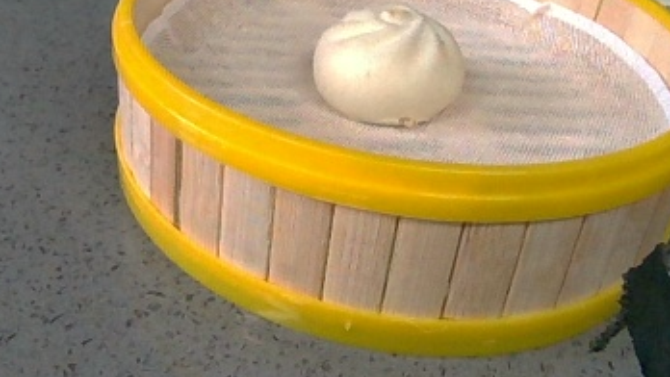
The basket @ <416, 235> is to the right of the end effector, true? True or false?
True.
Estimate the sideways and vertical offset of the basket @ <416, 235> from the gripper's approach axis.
Right: 4.2 cm; down: 6.1 cm.
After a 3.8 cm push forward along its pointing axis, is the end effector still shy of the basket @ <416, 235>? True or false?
True.
